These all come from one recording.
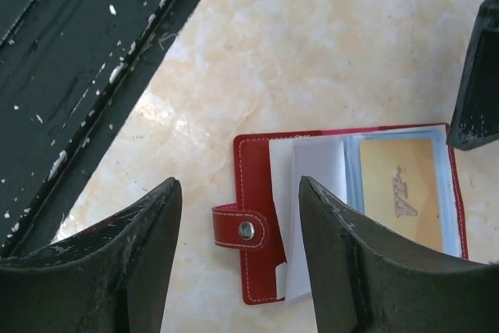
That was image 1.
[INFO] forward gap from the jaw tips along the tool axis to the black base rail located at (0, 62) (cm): 8.2
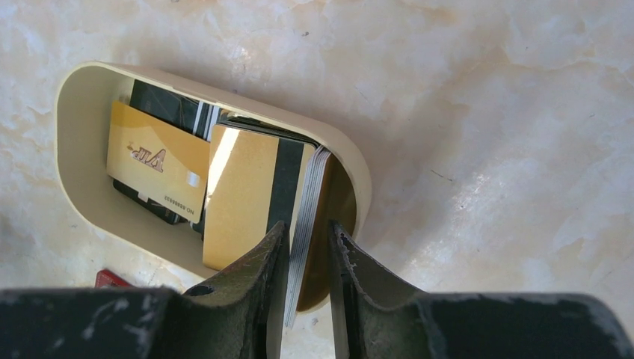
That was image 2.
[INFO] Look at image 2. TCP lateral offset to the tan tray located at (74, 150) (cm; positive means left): 14.9
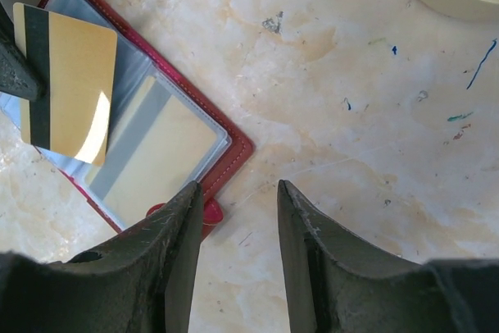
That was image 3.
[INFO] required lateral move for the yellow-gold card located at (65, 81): left
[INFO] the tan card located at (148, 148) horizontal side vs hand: left
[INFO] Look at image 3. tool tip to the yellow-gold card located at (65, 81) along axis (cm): 7.1
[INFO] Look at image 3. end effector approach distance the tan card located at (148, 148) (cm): 4.7
